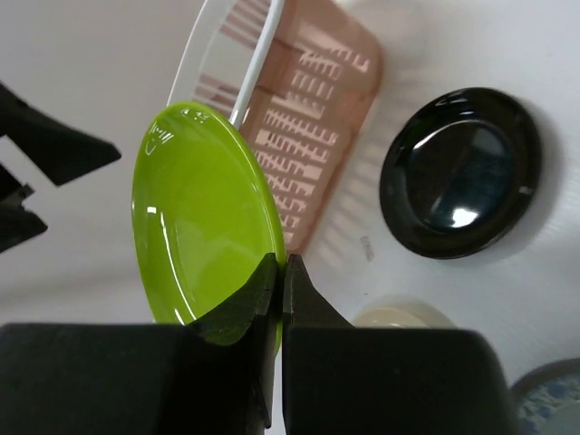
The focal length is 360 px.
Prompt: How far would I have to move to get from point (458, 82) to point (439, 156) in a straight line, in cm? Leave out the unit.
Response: 7.5

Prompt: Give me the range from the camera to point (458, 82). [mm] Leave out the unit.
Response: 334

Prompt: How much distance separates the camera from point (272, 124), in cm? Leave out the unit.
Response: 35.7

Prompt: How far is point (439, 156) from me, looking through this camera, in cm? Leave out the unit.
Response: 32.6

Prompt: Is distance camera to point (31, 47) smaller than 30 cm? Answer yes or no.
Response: no

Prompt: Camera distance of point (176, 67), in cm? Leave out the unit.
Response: 74.0

